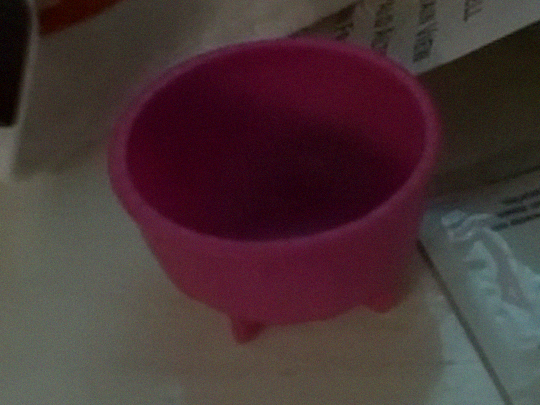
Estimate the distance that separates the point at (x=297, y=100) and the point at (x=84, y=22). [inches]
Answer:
2.4 inches.
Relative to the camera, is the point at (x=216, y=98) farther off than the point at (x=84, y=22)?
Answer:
No.
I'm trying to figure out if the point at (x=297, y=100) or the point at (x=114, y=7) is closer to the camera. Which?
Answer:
The point at (x=297, y=100).
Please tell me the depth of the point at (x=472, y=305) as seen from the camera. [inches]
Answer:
7.6 inches.
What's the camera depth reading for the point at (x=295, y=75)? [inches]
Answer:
8.1 inches.
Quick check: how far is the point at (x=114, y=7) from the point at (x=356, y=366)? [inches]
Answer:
4.1 inches.
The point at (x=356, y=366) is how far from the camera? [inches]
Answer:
7.4 inches.
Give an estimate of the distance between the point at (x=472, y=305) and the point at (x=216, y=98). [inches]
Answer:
2.5 inches.
